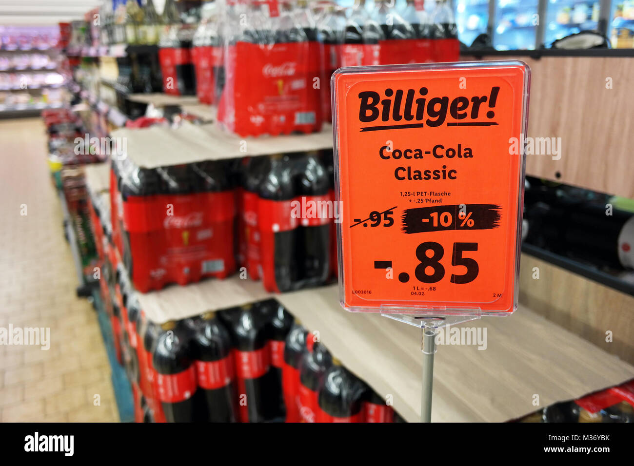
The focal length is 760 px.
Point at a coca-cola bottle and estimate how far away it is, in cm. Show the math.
Pixel: (293, 223)
Edges: (292, 288), (295, 155)
Apparent span = √((295 - 292)² + (288 - 155)²) = 133 px
True span ≈ 31.0 cm
Depth = focal length × true span / apparent span = 760 × 31.0 / 133 = 177.1 cm
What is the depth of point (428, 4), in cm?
167.9
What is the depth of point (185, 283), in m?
1.86
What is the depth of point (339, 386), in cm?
152.4
